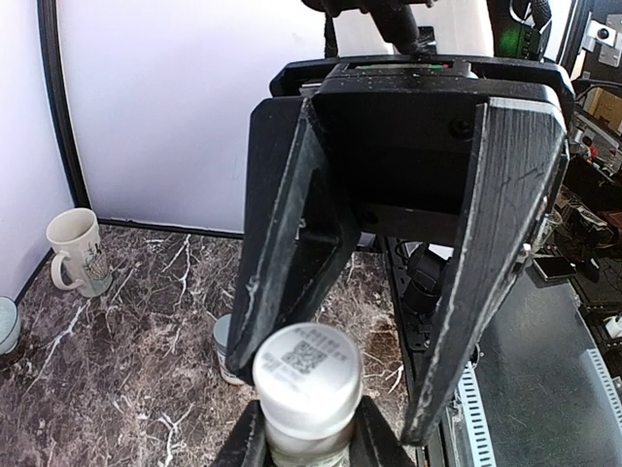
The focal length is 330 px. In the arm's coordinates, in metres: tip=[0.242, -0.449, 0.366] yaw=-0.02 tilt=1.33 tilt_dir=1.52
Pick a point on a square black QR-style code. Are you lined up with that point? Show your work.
Square black QR-style code: pixel (305, 357)
Where the gripper would land, going straight down: (310, 412)
Error right in the image ≈ -0.004 m
Error up in the image ≈ 0.002 m
Image right, in the arm's axes = (cos(yaw), sin(yaw)) = (cos(-0.02), sin(-0.02)) = (1.000, -0.020)
Image up, in the arm's axes = (-sin(yaw), cos(yaw)) = (0.020, 1.000)
Move = error right · image right + error up · image up = -0.004 · (1.000, -0.020) + 0.002 · (0.020, 1.000) = (-0.004, 0.002) m
New position = tip + move = (0.242, -0.449) + (-0.004, 0.002) = (0.238, -0.447) m
Distance to move = √((-0.004)² + 0.002²) = 0.004 m
Lined up (within 0.02 m)? 0.004 < 0.02, so yes
